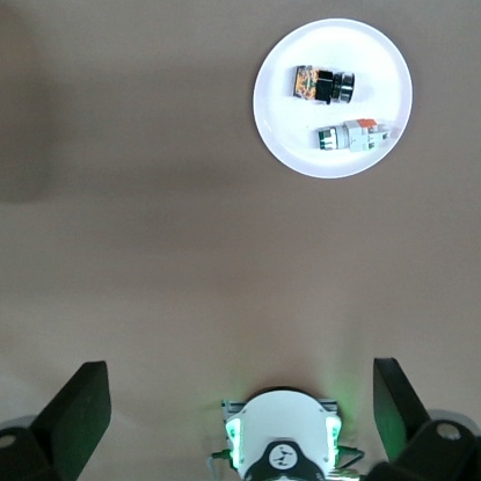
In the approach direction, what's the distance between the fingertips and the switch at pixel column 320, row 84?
about 0.350 m
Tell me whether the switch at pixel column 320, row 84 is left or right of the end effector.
right
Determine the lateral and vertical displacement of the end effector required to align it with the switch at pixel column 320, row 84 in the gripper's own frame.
0.069 m to the right, 0.153 m up
